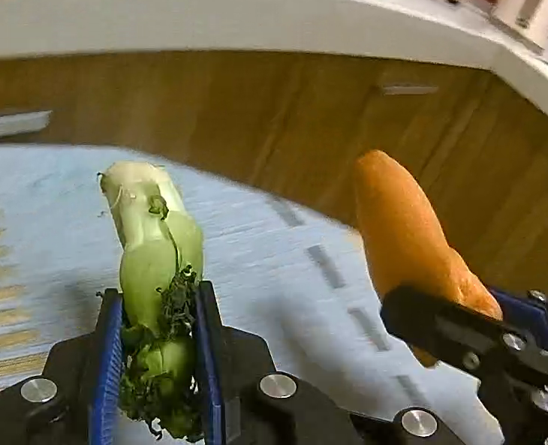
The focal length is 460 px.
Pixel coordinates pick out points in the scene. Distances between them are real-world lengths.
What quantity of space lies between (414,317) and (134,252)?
0.09 metres

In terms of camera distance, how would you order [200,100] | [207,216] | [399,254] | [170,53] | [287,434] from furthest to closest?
1. [200,100]
2. [170,53]
3. [207,216]
4. [399,254]
5. [287,434]

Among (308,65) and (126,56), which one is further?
(308,65)

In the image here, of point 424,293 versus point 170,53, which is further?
point 170,53

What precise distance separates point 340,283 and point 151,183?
0.423 feet

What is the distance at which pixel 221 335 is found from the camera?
9.8 centimetres

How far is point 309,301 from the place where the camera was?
217 millimetres

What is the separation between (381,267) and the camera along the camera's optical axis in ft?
0.51

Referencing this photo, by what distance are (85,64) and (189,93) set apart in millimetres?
88

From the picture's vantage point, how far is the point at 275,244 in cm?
23.4

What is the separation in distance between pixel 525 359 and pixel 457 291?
1.66 inches

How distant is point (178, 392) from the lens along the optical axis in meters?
0.10

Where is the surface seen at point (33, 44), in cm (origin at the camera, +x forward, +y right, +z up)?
(18.7, -11.2, 8.6)

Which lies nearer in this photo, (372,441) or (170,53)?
(372,441)

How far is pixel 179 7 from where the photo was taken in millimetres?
230

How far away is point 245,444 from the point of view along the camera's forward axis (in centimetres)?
7.1

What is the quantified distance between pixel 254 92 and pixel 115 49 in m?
0.15

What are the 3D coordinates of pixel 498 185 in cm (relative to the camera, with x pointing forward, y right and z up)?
(71.1, 38.3, 5.3)

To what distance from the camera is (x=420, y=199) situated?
15.5 cm

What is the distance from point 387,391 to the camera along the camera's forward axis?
0.20 meters

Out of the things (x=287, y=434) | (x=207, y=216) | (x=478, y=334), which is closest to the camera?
(x=287, y=434)

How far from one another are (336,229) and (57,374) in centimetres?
20.0

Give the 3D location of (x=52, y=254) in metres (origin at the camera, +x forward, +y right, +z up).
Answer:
(0.178, -0.092, -0.015)
